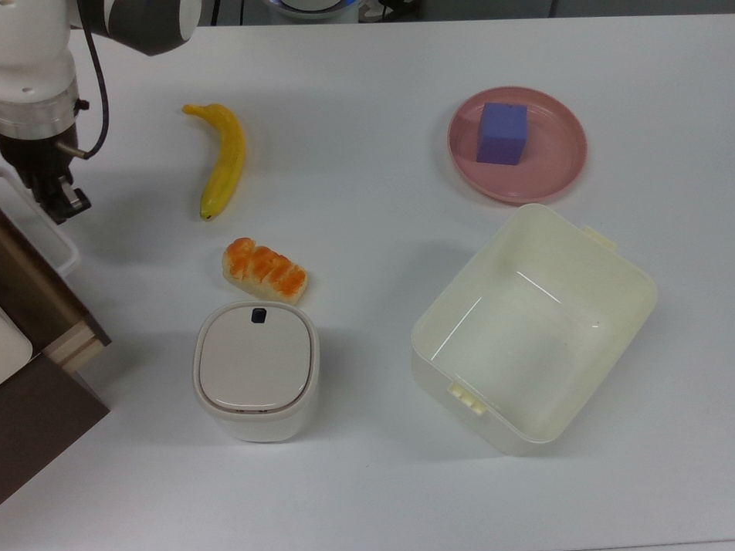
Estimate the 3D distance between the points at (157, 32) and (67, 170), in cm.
18.6
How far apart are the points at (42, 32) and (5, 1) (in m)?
0.039
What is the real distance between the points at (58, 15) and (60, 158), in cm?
16.6
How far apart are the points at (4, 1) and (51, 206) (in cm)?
28.9
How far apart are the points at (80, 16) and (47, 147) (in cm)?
12.8
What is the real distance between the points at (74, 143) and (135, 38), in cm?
13.9
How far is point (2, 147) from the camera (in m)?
0.663
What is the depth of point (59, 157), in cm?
67.5
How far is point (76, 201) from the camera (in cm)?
71.7
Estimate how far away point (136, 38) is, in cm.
61.1
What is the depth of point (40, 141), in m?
0.651
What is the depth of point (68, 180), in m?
0.711
